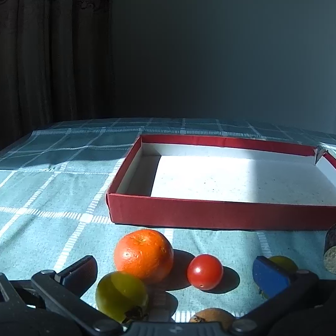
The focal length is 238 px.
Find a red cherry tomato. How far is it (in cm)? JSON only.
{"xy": [205, 271], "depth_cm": 15.9}
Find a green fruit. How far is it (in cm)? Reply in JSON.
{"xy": [120, 292], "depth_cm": 13.1}
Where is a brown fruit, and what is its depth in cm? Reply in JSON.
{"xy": [211, 315], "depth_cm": 12.0}
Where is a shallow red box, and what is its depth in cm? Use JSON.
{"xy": [242, 215], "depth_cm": 21.2}
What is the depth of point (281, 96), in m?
0.994
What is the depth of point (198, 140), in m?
0.368
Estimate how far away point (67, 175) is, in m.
0.316
